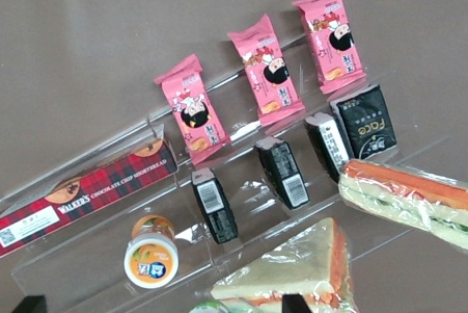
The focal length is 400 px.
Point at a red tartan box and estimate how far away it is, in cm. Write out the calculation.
Location: (80, 198)
Edges: (67, 179), (84, 215)
Apparent size = sqrt((84 - 67)^2 + (215 - 179)^2) = 40 px
Actual size: about 4.5 cm
Distance from the camera = focal length * actual size / apparent size = 400 * 4.5 / 40 = 45.0 cm
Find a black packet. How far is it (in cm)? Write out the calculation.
Location: (365, 122)
Edges: (353, 93), (378, 152)
Apparent size = sqrt((378 - 353)^2 + (152 - 93)^2) = 64 px
Actual size: about 7.3 cm
Distance from the camera = focal length * actual size / apparent size = 400 * 7.3 / 64 = 45.6 cm
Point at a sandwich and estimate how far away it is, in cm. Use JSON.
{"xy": [427, 205], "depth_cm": 36.1}
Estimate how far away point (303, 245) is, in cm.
39.9
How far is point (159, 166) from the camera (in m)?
0.447
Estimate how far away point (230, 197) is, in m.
0.566
